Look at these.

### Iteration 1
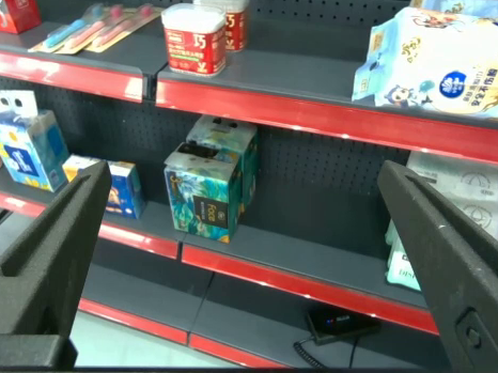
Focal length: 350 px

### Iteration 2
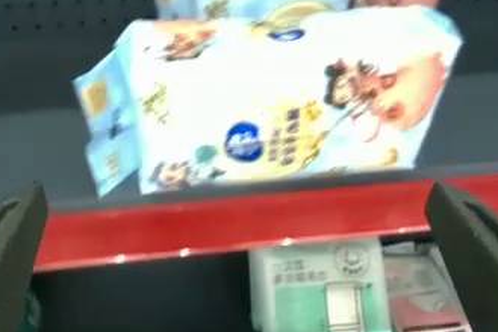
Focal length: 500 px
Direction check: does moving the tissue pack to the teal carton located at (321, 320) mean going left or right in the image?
Right.

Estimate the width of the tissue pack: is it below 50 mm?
No.

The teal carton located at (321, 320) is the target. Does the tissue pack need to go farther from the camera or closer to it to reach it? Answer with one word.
Farther.

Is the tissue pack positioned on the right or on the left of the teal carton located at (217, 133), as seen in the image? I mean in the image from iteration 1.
Right.

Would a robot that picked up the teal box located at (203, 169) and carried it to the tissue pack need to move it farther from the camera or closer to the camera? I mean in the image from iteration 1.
Closer.

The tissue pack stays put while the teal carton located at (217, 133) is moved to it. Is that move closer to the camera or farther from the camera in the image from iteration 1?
Closer.

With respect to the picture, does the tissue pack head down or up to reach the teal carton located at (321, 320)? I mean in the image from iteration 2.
Down.

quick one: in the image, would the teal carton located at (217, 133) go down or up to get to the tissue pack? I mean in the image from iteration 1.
Up.

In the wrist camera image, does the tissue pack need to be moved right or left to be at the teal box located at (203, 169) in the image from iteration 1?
Left.

